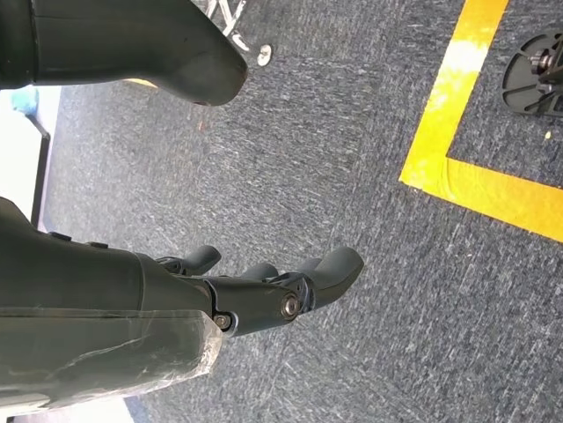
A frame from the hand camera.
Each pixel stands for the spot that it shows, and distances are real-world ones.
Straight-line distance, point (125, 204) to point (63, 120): 1.3m.
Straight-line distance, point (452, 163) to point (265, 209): 0.5m.
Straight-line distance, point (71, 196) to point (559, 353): 2.7m.
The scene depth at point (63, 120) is 2.7m.
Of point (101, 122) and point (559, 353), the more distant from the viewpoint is point (101, 122).
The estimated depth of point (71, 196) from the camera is 2.5m.
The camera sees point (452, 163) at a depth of 0.8m.
